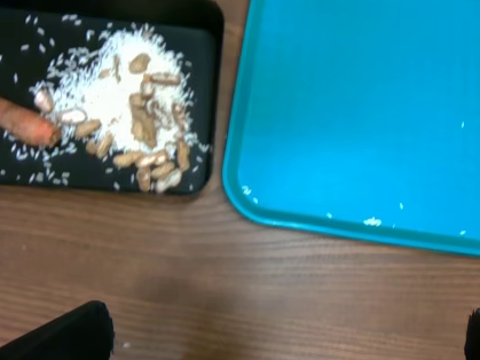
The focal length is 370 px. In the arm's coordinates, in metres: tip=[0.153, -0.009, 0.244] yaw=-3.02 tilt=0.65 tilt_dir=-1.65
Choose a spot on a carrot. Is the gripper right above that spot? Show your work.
Carrot: pixel (29, 126)
Spot straight below the gripper: (247, 275)
Error right in the picture ≈ -0.187 m
Error up in the picture ≈ 0.120 m
Picture right, in the arm's axes = (cos(yaw), sin(yaw)) = (cos(-3.02), sin(-3.02)) = (-0.993, -0.121)
Picture up, in the arm's axes = (-sin(yaw), cos(yaw)) = (0.121, -0.993)
Move = error right × picture right + error up × picture up = -0.187 × (-0.993, -0.121) + 0.120 × (0.121, -0.993) = (0.200, -0.097) m
Target = tip + move = (0.153, -0.009) + (0.200, -0.097) = (0.353, -0.106) m
Distance to move = √(0.200² + (-0.097)²) = 0.222 m
Lined up (within 0.02 m)? 0.222 ≥ 0.02, so no
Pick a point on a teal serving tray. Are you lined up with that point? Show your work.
Teal serving tray: pixel (423, 125)
Spot straight below the gripper: (247, 275)
Error right in the picture ≈ 0.176 m
Error up in the picture ≈ 0.153 m
Picture right, in the arm's axes = (cos(yaw), sin(yaw)) = (cos(-3.02), sin(-3.02)) = (-0.993, -0.121)
Picture up, in the arm's axes = (-sin(yaw), cos(yaw)) = (0.121, -0.993)
Move = error right × picture right + error up × picture up = 0.176 × (-0.993, -0.121) + 0.153 × (0.121, -0.993) = (-0.156, -0.173) m
Target = tip + move = (0.153, -0.009) + (-0.156, -0.173) = (-0.003, -0.182) m
Distance to move = √((-0.156)² + (-0.173)²) = 0.233 m
Lined up (within 0.02 m)? 0.233 ≥ 0.02, so no
